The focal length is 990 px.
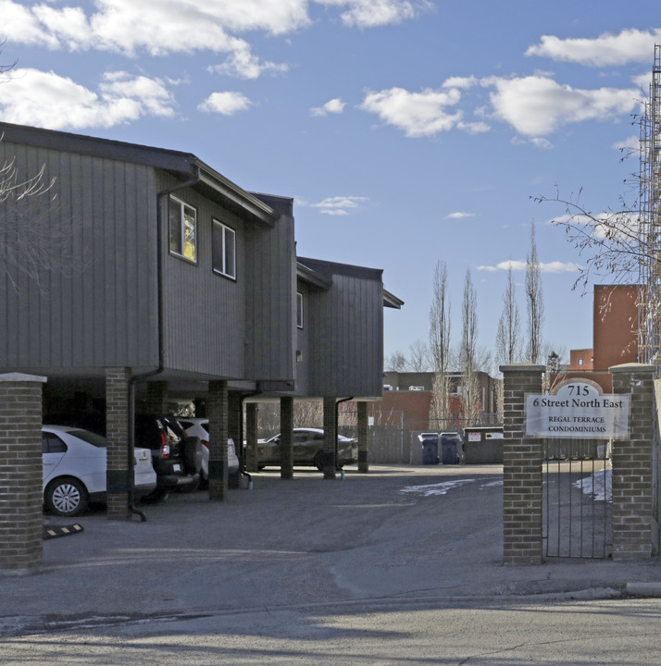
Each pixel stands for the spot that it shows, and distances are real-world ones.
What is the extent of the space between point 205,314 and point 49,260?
370 cm

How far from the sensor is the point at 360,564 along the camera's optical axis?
11688mm

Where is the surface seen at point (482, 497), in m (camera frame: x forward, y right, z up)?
(20.52, 3.16, -3.41)

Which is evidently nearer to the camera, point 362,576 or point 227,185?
point 362,576

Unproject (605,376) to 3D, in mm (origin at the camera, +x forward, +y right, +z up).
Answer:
(45406, 12635, -2017)

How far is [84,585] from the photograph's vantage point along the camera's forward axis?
10648 millimetres

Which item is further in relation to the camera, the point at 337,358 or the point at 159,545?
the point at 337,358

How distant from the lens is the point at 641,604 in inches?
349

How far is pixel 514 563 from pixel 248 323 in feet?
40.2

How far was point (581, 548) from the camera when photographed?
11.6m

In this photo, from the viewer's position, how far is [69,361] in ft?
55.7

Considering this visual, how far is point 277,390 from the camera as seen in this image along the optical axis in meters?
24.7

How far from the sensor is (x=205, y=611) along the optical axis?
9305 millimetres

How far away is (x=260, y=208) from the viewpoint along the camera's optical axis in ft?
69.7

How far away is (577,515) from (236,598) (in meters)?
7.19

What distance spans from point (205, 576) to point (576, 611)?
4.46 m

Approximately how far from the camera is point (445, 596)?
9461 millimetres

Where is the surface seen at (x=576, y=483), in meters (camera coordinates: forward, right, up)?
(23.41, 5.81, -3.56)

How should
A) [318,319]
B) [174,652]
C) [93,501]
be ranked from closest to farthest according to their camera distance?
1. [174,652]
2. [93,501]
3. [318,319]

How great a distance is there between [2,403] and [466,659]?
6412 millimetres

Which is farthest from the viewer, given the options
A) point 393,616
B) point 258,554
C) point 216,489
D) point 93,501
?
point 216,489

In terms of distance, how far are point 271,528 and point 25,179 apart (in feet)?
23.8

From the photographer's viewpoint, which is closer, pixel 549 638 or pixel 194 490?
pixel 549 638
